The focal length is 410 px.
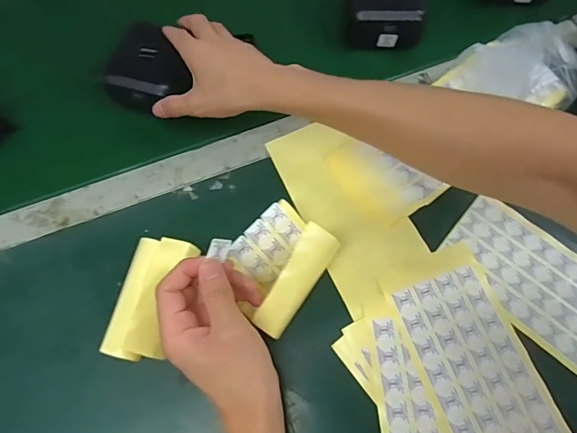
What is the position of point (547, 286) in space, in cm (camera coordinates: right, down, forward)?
(23.4, 6.2, 37.4)

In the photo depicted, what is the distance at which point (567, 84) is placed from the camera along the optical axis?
1.362 feet

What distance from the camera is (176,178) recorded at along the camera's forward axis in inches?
16.56

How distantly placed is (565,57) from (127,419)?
1.783ft

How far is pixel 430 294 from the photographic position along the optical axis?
0.37m

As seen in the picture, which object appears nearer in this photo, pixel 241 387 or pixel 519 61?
pixel 241 387

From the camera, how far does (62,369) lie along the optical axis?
0.35 metres

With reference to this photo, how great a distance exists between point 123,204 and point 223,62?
0.18 meters

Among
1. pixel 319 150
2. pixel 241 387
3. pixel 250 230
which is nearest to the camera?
pixel 241 387

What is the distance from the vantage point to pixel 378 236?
387 millimetres

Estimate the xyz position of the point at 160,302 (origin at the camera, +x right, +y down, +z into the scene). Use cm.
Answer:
(-9.2, 6.1, 29.8)

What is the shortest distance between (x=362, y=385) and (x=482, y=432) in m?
0.10

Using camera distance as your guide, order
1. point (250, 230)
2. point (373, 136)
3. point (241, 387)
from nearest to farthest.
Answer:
1. point (241, 387)
2. point (373, 136)
3. point (250, 230)

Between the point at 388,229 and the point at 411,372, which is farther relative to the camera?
the point at 388,229

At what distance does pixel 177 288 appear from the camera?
0.31 m

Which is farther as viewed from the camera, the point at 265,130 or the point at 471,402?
the point at 265,130

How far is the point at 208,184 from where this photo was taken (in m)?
0.41

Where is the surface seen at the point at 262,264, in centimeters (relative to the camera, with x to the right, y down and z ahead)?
(-2.3, 4.2, 36.8)

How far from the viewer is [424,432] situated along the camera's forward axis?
33.6 cm

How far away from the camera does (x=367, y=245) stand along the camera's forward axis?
38.6 centimetres

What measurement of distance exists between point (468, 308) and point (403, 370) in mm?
80

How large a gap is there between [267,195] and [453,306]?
0.20 m

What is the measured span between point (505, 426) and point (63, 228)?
0.43 meters
